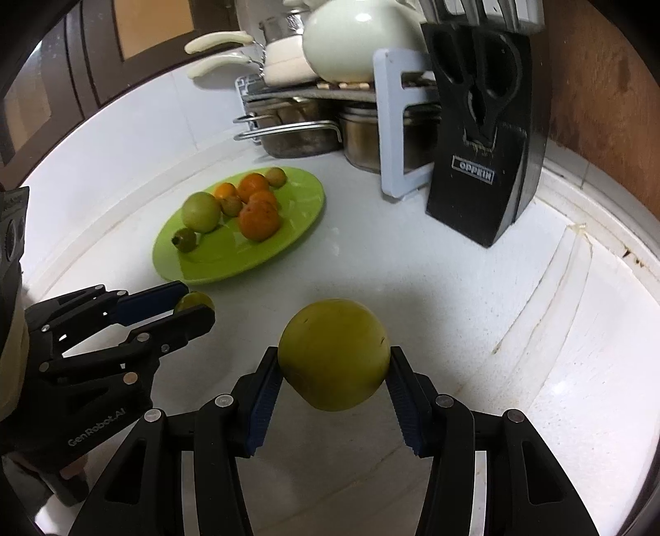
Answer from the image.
In a horizontally flipped copy of this image, which side of the smaller green fruit near column 184, row 239 would the black OPPEIN knife block near column 482, row 189 be on, right or left?
left
If crop_x is updated from the large green fruit near column 200, row 211's center x to the larger yellow-green fruit near column 333, row 350's center x, does the crop move toward the right or left?
right
If we want the larger yellow-green fruit near column 333, row 350 and the black OPPEIN knife block near column 482, row 189 less likely to touch, which way should the black OPPEIN knife block near column 482, row 189 be nudged sideways in the picture, right or left?
right
Would panning the wrist camera slightly right bring the smaller green fruit near column 184, row 239 nearer the image centre?
no
If you pan a magnifier downward starting at the photo's top edge, which of the large green fruit near column 200, row 211 or the larger yellow-green fruit near column 333, row 350 does it pass over first?
the large green fruit
Hit the large green fruit near column 200, row 211 sideways toward the farthest side edge of the frame. Which way is that, left or right?
right
